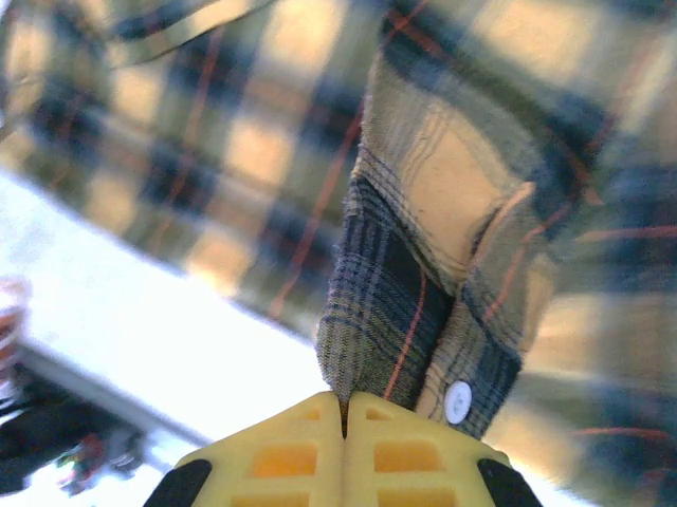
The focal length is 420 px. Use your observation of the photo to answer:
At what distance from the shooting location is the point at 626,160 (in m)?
0.241

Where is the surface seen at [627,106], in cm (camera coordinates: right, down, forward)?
(16.7, -8.8, 23.8)

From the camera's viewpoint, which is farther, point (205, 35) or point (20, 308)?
point (20, 308)

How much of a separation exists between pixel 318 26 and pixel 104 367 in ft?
1.325

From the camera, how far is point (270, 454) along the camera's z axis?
0.231 ft

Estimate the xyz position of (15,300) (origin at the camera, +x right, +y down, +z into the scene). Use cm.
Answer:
(-36.2, 4.8, 46.1)

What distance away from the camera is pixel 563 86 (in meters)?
0.247

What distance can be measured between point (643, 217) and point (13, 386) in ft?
2.153

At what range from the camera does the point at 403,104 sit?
26.8 cm

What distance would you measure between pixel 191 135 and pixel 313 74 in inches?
4.70

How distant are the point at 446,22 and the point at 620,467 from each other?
0.304 metres

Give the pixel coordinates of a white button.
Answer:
[458, 401]

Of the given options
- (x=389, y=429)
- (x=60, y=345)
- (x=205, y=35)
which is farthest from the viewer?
(x=60, y=345)

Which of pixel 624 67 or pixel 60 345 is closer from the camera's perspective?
pixel 624 67

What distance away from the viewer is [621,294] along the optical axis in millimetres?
247

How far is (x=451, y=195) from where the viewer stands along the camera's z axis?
10.27 inches

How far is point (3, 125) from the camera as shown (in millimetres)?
421

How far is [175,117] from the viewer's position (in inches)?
13.82
